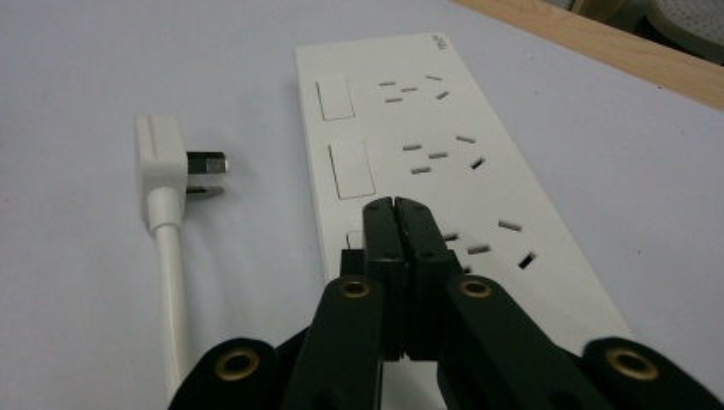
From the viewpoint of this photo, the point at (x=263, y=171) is seven inches away.
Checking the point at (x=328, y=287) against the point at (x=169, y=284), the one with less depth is the point at (x=328, y=287).
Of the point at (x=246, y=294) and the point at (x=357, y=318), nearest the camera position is the point at (x=357, y=318).
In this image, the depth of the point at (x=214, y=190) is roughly seven inches.
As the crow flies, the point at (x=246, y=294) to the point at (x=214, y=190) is two inches.
